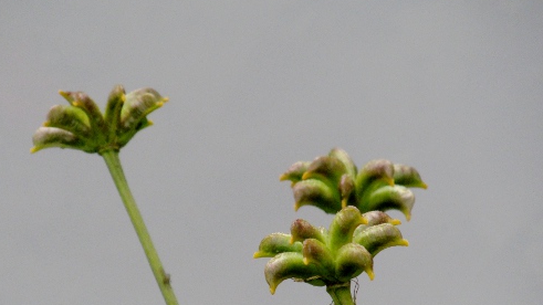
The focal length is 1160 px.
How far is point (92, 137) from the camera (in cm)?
19.1
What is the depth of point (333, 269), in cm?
14.5
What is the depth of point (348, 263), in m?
0.143
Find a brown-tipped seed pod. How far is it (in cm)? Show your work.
Pixel: (329, 249)
Opposite edges: (265, 264), (399, 232)
Apparent span = sqrt((399 - 265)^2 + (264 - 232)^2) = 138 px
Real span: about 1.7 cm
Depth = focal length * real span / apparent span = 1160 * 1.7 / 138 = 14.3 cm
